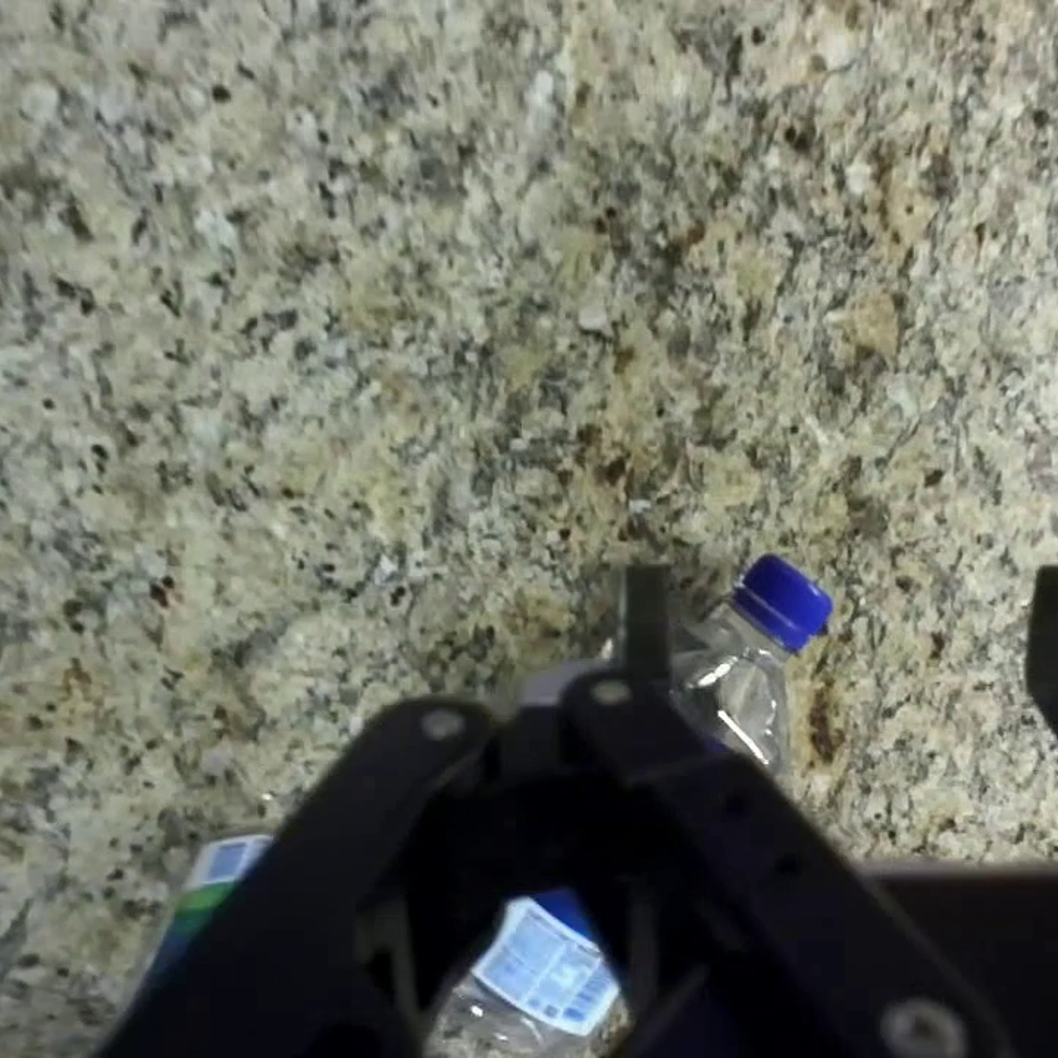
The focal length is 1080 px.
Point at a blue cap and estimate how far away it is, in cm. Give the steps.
Position in the image: (778, 597)
Opposite edges: (747, 572), (821, 632)
Span in pixels = √((821 − 747)² + (632 − 572)²) = 95 px
True span ≈ 3.1 cm
Depth = focal length × true span / span in pixels = 1080 × 3.1 / 95 = 35.2 cm
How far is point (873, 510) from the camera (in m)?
0.401
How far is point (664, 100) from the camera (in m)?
0.361
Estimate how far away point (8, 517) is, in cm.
34.3
